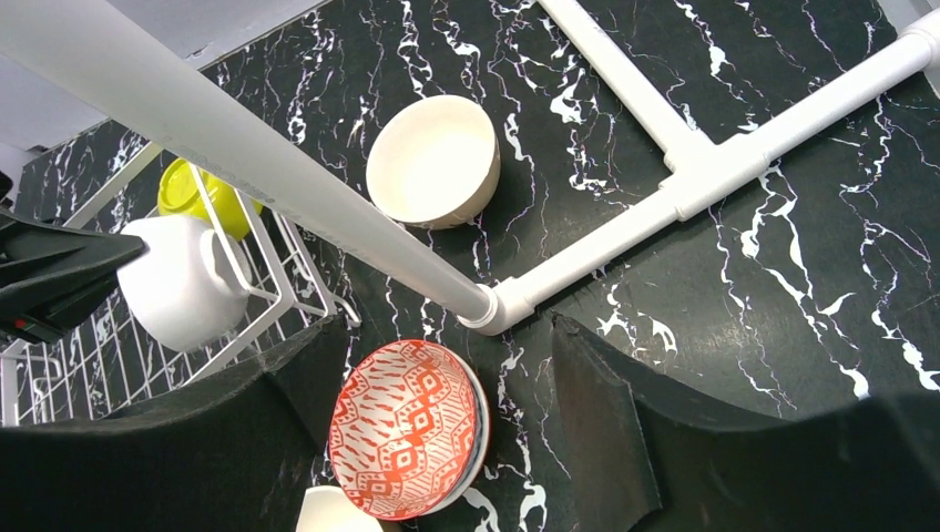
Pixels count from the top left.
Query: Could you work out how far sideways the hand must move to line up with the tan bowl seen at (431, 160)?
1) right: 2.3 centimetres
2) left: 2.3 centimetres
Result: 2
Query: Given the gripper's current pointing direction, how far ahead of the fingertips is the tan bowl seen at (431, 160)?
1) 50.9 centimetres
2) 26.5 centimetres
Result: 2
Query: Determine the axial distance between the fingertips and the red bowl seen at (405, 427).
1) 6.4 centimetres
2) 3.9 centimetres
Result: 1
